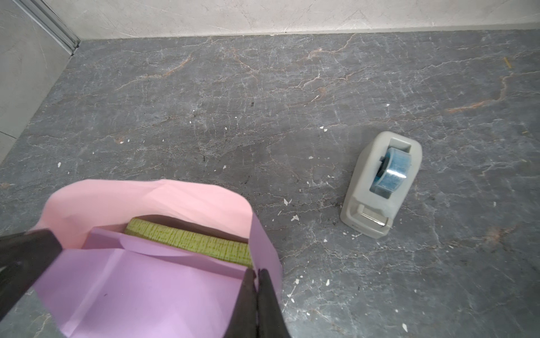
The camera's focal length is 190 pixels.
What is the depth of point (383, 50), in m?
0.344
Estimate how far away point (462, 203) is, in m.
0.240
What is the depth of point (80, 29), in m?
0.510
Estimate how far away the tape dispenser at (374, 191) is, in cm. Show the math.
Physical size: about 12.1 cm
Edges: (357, 230), (401, 135)
Size in the image = sqrt((401 - 357)^2 + (230 - 135)^2) = 105 px
Distance from the camera = focal length * physical size / size in the image = 190 * 12.1 / 105 = 21.9 cm
